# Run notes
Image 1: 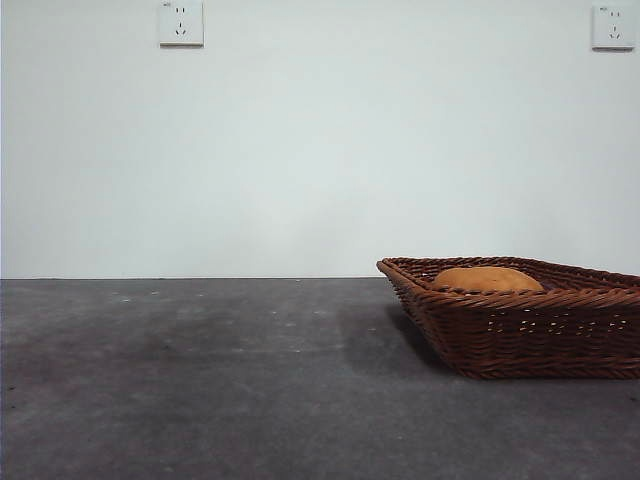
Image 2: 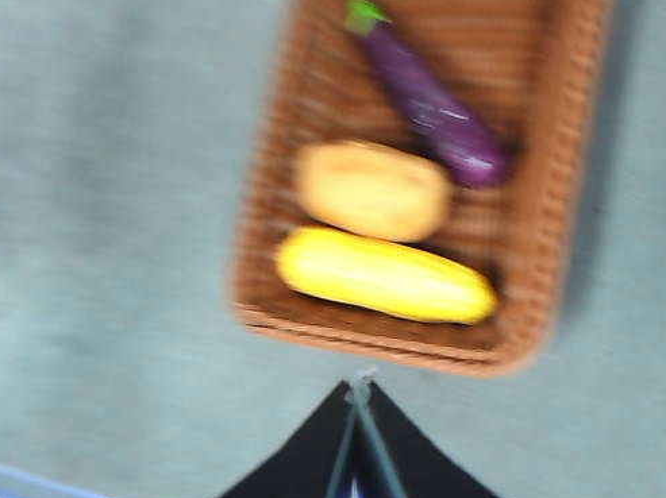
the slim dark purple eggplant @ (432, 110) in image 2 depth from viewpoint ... 0.371 m
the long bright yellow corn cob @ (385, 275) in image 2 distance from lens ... 0.370 m
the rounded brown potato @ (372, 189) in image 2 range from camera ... 0.361 m
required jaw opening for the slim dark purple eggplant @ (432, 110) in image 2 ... 0.030 m
